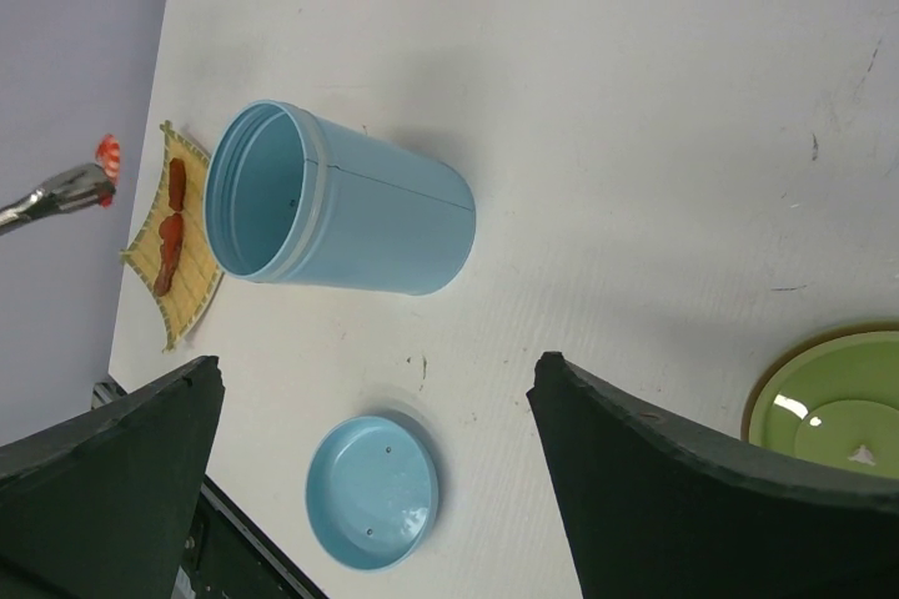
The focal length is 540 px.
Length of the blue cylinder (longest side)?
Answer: 182 mm
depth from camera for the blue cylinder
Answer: 291 mm
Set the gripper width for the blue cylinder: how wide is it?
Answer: 92 mm
